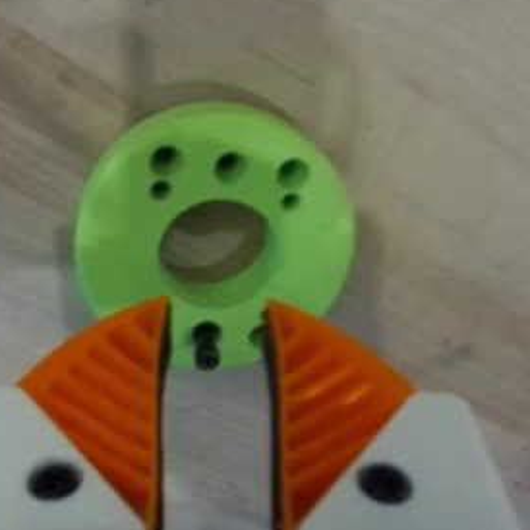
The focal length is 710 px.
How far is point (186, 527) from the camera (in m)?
0.30
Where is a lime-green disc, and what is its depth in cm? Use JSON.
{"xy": [211, 151], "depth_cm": 20.6}
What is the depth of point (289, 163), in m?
0.22
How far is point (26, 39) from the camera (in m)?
0.21
